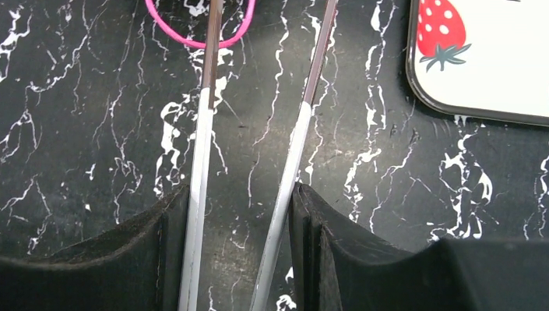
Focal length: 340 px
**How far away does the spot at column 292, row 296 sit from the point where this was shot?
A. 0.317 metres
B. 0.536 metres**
A. 0.317 metres

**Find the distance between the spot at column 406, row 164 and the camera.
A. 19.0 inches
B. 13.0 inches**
B. 13.0 inches

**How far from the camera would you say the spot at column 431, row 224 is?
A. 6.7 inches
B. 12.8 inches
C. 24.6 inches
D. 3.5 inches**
B. 12.8 inches

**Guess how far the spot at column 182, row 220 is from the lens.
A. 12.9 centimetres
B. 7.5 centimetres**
A. 12.9 centimetres

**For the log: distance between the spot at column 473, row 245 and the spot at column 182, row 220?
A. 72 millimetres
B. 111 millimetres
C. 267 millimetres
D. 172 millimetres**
B. 111 millimetres

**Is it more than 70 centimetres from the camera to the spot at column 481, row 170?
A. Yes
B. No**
B. No

